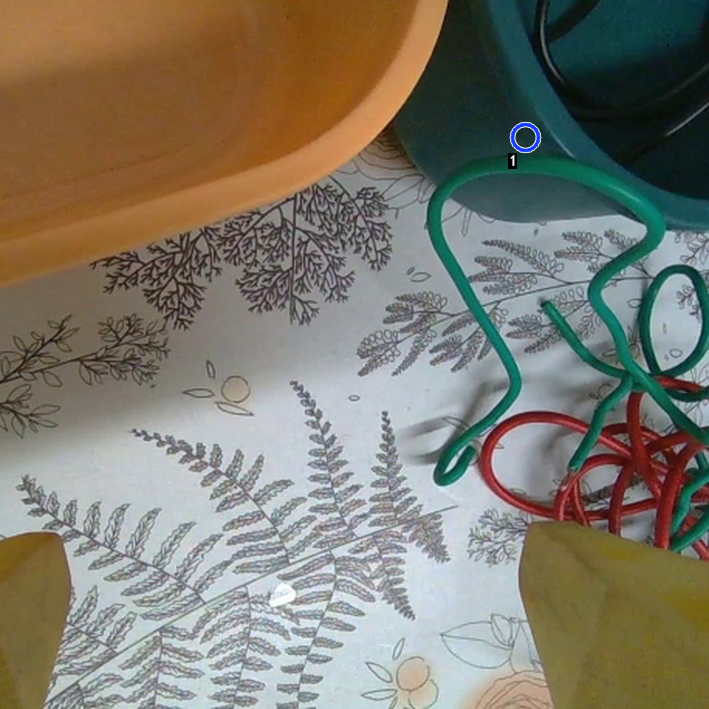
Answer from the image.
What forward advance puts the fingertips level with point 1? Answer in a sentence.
That'd be 1.7 inches.

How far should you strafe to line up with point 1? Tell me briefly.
Estimate: 1.7 inches to the right.

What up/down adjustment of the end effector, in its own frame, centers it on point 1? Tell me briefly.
Should be 2.3 inches up.

